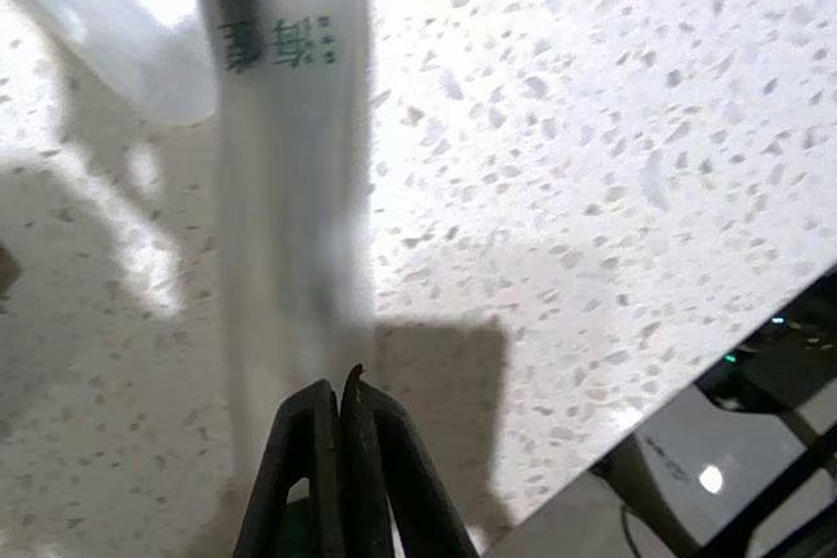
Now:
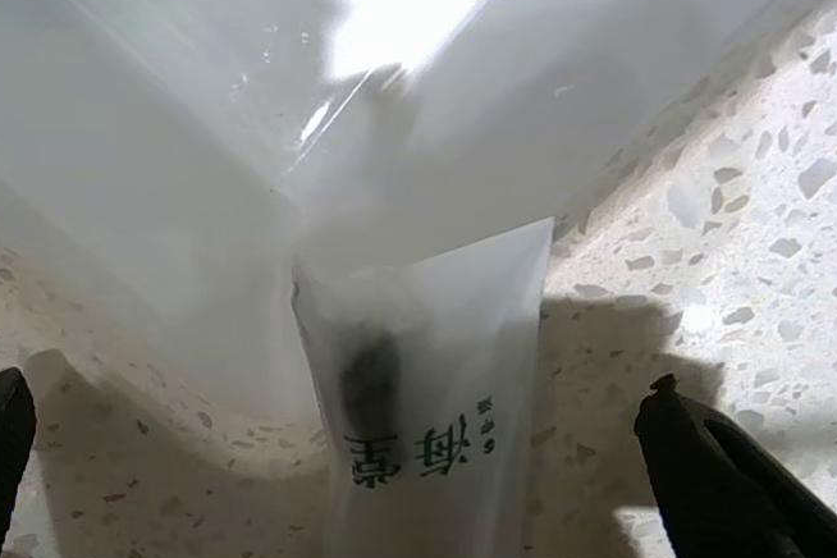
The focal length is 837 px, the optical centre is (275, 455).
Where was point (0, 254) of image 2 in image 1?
out of view
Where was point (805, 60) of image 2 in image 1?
out of view
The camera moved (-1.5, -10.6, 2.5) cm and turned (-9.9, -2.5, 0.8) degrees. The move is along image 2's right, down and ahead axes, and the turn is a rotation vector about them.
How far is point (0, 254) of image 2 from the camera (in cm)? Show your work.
Same point in image 1: out of view, so can't triangulate
Depth ≈ 12.7 cm
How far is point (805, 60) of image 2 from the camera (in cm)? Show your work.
Same point in image 1: out of view, so can't triangulate
Depth ≈ 10.8 cm
